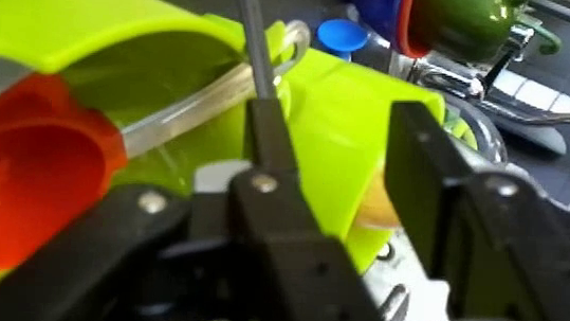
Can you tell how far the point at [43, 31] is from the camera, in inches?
5.6 inches, roughly.

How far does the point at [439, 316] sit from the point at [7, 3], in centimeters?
I'd say 25.4 centimeters.

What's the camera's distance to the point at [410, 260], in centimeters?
Close to 36.6 centimeters.

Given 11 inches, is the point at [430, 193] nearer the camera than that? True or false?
true

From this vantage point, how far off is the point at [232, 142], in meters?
0.253 meters from the camera.

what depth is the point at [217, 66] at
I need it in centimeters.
21.9 centimeters.

